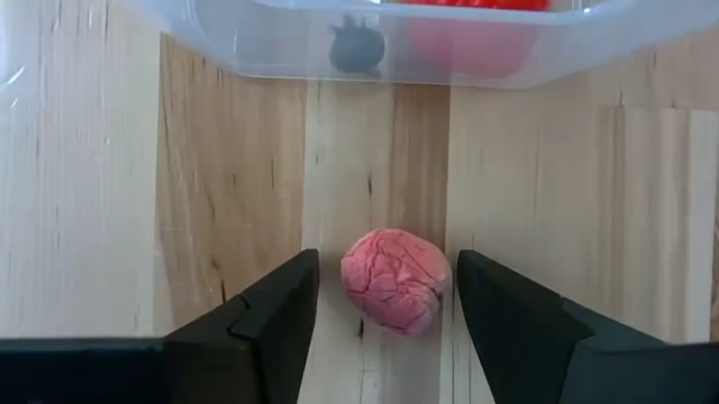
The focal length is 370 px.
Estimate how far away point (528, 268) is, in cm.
11.3
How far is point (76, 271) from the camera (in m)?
0.106
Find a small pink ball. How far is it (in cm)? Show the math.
Position in the image: (396, 265)
Edge pixels: (345, 256), (438, 299)
Size in the image = √((438 − 345)² + (299 − 256)²) = 102 px
Physical size ≈ 2.7 cm
Distance from the camera = focal length × physical size / size in the image = 370 × 2.7 / 102 = 9.8 cm
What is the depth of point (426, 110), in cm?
11.0
